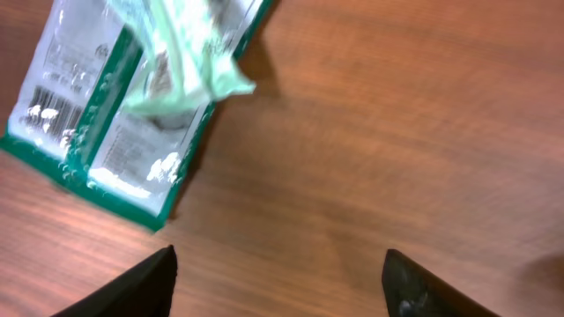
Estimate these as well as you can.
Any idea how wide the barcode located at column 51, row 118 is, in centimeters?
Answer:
Roughly 3.6 centimeters
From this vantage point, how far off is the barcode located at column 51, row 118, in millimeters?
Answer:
Roughly 205 millimeters
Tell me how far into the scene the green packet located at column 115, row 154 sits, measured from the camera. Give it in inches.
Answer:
Roughly 8.1 inches
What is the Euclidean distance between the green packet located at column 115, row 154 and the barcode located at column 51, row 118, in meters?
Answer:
Roughly 0.053 meters
